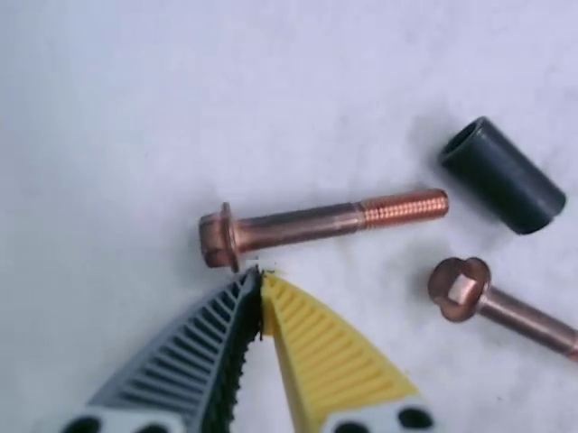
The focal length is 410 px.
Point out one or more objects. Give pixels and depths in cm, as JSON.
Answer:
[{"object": "bolt", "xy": [316, 221], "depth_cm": 11.4}]

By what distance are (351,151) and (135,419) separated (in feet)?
0.276

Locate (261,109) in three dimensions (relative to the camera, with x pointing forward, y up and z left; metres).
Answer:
(0.116, 0.029, 0.006)

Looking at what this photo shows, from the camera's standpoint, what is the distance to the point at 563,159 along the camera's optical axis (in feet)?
0.395

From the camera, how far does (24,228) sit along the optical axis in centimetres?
11.5

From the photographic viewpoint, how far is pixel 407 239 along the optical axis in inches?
4.76

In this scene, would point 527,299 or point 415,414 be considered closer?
point 415,414

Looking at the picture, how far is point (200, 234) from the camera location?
11.3cm

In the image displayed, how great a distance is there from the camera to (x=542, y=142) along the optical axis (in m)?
0.120

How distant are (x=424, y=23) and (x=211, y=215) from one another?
80 mm

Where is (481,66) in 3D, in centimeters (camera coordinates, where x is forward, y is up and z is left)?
(11.7, 4.1, -5.7)

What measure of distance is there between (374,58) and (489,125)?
3.6 cm

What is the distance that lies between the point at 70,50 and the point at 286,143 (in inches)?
2.52

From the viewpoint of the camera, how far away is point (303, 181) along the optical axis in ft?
0.387

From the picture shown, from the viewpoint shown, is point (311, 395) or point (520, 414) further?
point (520, 414)

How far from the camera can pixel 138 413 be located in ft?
0.246

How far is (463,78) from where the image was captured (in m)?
0.117
